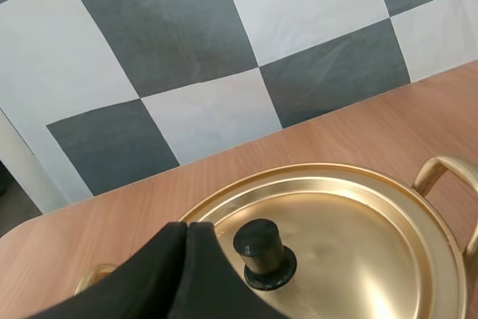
Should the lid at (374,281) go left or right if it is to be horizontally centred in this photo?
left
To reach the lid at (374,281), does the knob at (269,260) need to go left or right, judging by the image?
right
